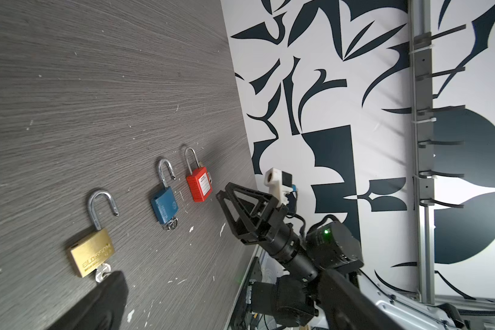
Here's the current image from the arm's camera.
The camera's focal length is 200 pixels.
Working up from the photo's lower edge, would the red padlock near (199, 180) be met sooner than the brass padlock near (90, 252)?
no

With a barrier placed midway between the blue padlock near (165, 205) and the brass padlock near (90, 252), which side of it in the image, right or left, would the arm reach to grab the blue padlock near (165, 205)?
right

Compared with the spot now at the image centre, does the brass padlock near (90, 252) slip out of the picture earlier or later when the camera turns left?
later

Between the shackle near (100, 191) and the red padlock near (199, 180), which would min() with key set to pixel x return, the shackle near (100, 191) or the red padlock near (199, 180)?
the shackle

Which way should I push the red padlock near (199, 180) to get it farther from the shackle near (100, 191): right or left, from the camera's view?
right

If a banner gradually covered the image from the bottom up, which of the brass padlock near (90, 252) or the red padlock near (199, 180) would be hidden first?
the brass padlock

